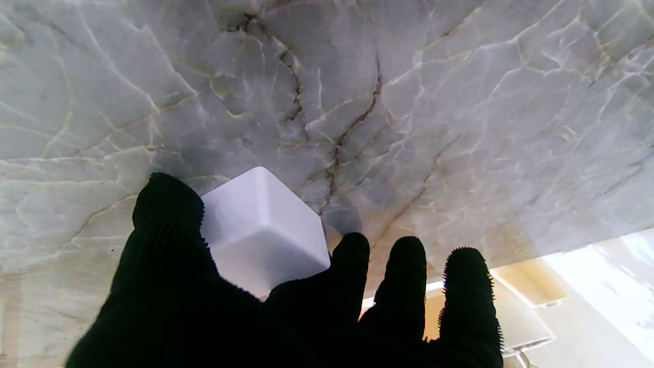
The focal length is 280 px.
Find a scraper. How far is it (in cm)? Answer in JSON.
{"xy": [261, 230], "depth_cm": 10.5}
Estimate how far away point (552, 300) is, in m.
0.267
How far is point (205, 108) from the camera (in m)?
0.095
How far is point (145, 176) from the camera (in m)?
0.112
